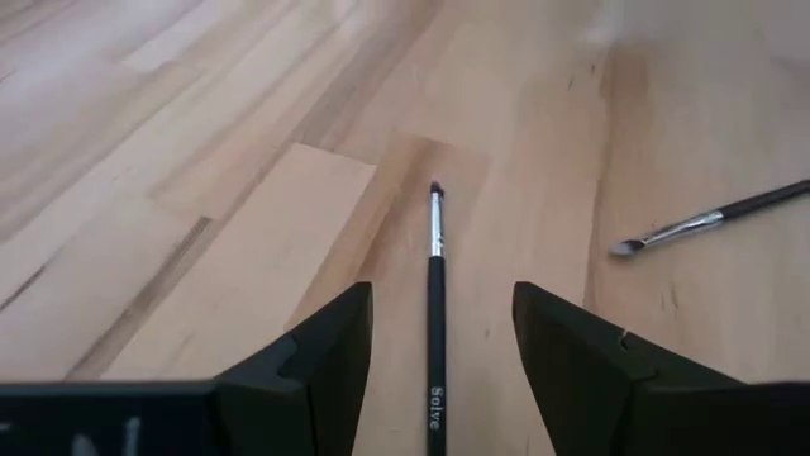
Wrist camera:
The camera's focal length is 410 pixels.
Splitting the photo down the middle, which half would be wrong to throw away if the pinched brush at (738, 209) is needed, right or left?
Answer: right
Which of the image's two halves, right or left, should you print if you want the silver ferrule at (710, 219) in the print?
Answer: right
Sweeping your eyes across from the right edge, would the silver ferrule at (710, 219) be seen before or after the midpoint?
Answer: before
